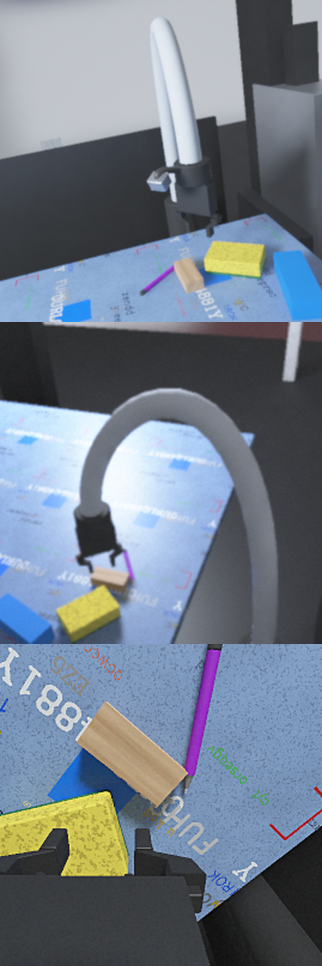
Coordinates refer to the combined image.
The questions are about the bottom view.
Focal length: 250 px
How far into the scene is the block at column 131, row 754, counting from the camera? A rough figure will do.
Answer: 8 inches
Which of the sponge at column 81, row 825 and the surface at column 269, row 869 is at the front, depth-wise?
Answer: the sponge at column 81, row 825
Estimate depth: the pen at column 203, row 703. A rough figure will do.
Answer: 8 inches
